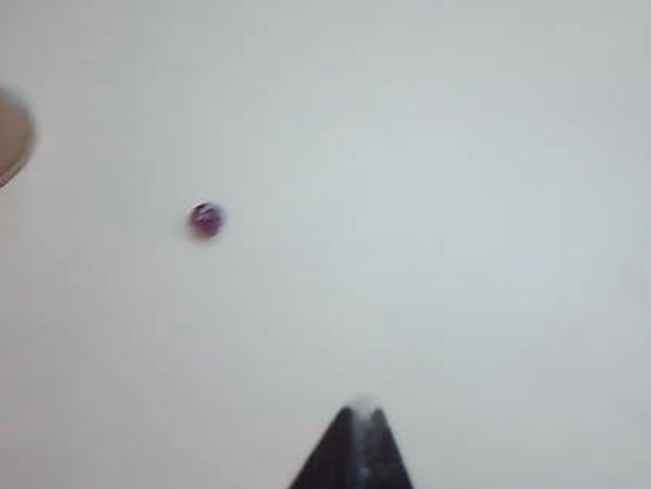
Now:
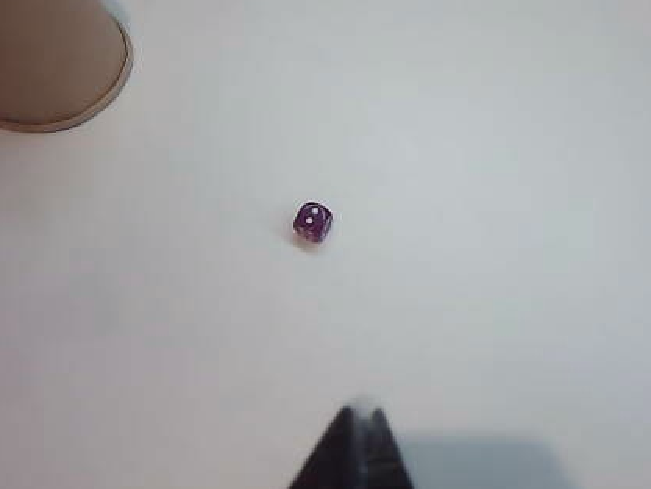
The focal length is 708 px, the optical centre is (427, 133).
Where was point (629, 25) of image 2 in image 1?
[457, 49]
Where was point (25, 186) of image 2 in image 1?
out of view
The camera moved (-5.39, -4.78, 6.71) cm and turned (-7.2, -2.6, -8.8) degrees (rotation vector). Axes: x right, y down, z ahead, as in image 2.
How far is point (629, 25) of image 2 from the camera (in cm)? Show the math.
In image 1: (457, 49)
Lens distortion: small
Corrected for the turn = (457, 49) rotated by (7.2, 2.6, 8.8) degrees = (510, -35)
Parallax in x = 510 - 629 = -119 px
Pixels from centre = 510 - 427 = 83 px
Depth = (focal length * move right - pixels from centre * move ahead) / parallax = (708 * (-5.39) - 83 * 6.71) / (-119) = (-3816.12 - 556.93) / (-119) = -4373.05 / (-119) = 36.7 cm
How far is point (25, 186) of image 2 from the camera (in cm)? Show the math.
In image 1: out of view, so can't triangulate
Depth by eye ~ 29.8 cm
